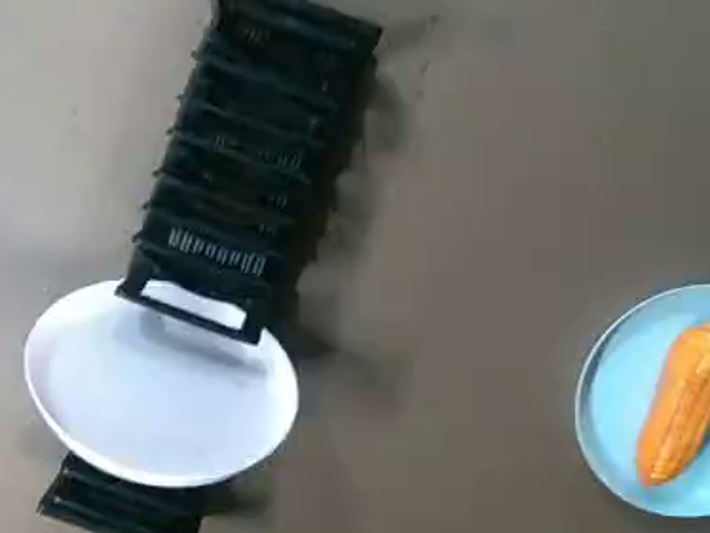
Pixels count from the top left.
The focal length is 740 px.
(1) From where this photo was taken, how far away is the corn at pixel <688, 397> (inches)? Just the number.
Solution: 22.5
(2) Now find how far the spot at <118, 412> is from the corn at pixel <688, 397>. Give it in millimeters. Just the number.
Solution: 413
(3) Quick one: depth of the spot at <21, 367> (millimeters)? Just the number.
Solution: 565
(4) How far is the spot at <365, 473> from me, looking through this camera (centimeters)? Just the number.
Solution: 59.9
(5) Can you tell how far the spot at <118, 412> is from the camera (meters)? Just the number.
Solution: 0.466
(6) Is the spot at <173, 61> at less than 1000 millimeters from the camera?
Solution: Yes.
